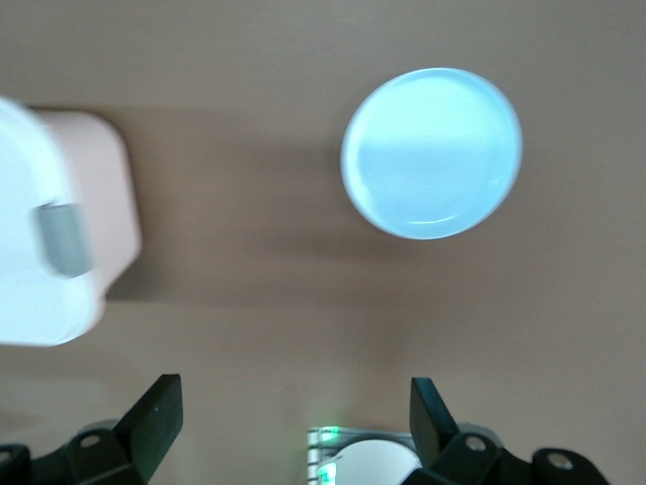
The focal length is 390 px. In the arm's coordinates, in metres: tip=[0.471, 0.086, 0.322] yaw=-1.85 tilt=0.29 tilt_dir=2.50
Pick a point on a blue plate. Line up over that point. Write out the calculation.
Blue plate: pixel (431, 151)
Where the gripper would land: (341, 191)
Gap right in the image ≈ 0.100 m
Gap up in the image ≈ 0.048 m
Image right, in the arm's axes = (cos(yaw), sin(yaw)) = (cos(-1.85), sin(-1.85)) = (-0.276, -0.961)
Image up, in the arm's axes = (-sin(yaw), cos(yaw)) = (0.961, -0.276)
Move = gap right · image right + gap up · image up = 0.100 · (-0.276, -0.961) + 0.048 · (0.961, -0.276) = (0.019, -0.109) m
New position = tip + move = (0.471, 0.086) + (0.019, -0.109) = (0.490, -0.023) m
Length of the move = √(0.019² + (-0.109)²) = 0.111 m
Lined up to begin with (within 0.02 m)? 0.111 ≥ 0.02, so no
